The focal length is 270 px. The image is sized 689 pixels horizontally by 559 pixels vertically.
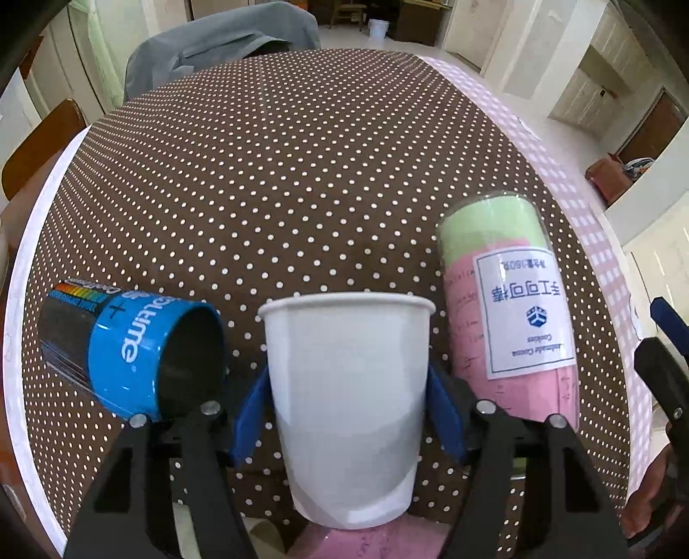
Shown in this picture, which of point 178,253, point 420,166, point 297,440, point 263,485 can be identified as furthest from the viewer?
point 420,166

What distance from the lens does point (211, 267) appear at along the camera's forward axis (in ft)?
0.51

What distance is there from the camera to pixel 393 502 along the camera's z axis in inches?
3.14

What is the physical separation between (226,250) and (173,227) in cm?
5.4

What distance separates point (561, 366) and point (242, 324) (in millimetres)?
162

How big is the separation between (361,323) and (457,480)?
125mm

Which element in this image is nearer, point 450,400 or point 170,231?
point 450,400

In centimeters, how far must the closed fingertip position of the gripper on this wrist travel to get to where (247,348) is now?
5.5

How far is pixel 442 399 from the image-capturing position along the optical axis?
83mm

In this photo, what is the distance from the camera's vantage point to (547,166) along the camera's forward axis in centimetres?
23.9

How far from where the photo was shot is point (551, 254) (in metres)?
0.10

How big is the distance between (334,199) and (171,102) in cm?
31.0

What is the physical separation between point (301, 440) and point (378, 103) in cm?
30.5

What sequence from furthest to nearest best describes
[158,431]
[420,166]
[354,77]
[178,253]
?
[354,77]
[420,166]
[178,253]
[158,431]

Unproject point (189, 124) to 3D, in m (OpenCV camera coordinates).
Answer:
(-0.174, -0.180, 0.213)

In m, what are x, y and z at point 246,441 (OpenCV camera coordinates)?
(-0.033, 0.050, 0.072)

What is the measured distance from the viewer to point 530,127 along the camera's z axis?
29.9 cm

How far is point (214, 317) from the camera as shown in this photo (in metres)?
0.12

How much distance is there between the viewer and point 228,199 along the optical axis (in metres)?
0.17

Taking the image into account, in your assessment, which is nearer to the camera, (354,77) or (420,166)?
(420,166)

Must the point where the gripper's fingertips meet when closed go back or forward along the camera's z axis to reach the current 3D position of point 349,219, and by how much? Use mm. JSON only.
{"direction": "forward", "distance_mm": 43}

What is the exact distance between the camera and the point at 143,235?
15.9cm

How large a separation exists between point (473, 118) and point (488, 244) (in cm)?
25.6

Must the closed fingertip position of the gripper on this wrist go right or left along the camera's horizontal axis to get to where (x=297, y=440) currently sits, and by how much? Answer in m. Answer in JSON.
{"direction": "left", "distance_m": 0.018}

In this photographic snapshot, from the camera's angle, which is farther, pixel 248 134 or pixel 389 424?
pixel 248 134

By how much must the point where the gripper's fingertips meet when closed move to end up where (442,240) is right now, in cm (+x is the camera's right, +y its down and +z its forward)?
(5.0, -5.9, 0.1)

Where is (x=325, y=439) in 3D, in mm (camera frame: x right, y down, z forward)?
(-7, 53, 81)
